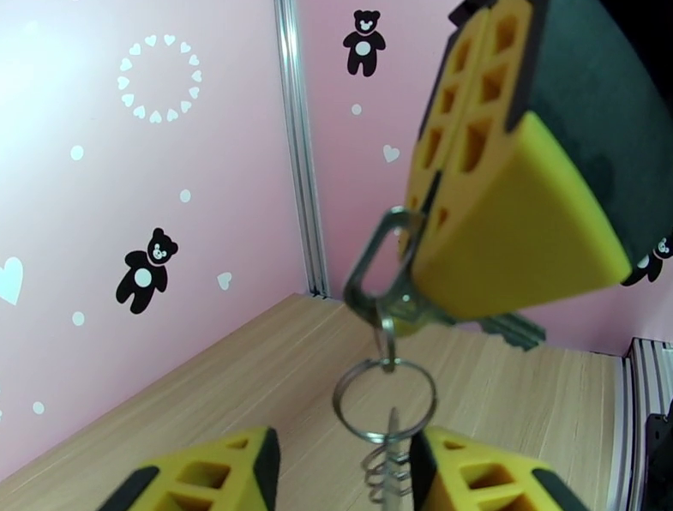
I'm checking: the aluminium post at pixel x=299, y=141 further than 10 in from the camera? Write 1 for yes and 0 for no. 1
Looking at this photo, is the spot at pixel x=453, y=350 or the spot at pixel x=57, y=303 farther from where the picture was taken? the spot at pixel x=453, y=350
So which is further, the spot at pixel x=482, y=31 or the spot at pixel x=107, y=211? the spot at pixel x=107, y=211
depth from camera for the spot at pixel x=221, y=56 around 23.8 in
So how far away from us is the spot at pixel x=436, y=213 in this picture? around 2.5 in
